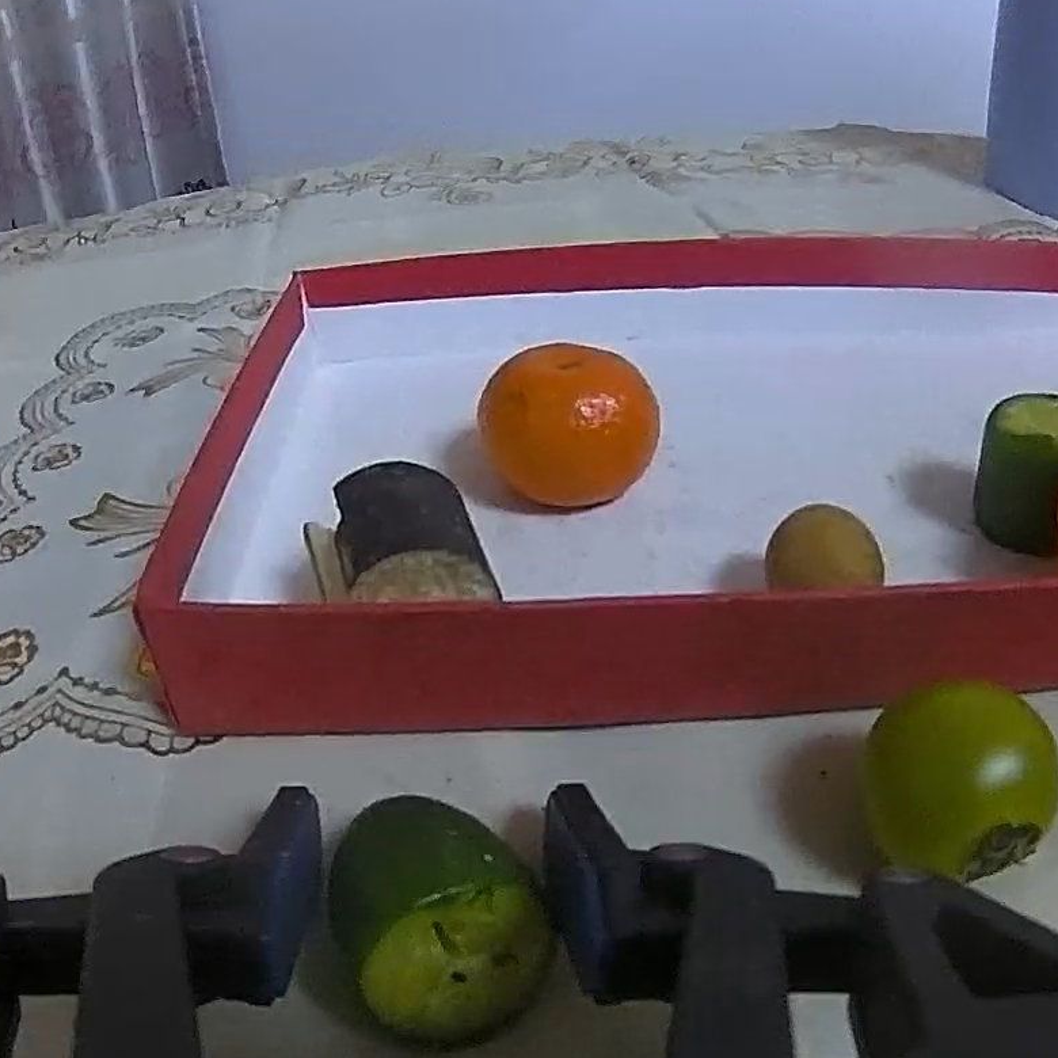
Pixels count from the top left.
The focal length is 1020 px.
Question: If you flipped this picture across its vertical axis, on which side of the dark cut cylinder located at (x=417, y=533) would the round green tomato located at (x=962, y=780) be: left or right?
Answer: left

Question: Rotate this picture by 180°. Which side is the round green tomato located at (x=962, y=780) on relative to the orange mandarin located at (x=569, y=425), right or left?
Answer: left

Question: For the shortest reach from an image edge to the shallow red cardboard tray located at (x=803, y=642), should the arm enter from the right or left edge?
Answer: right

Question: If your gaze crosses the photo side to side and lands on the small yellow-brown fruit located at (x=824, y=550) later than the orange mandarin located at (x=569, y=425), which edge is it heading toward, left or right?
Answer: right

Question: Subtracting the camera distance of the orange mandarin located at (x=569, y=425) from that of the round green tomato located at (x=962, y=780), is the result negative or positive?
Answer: negative

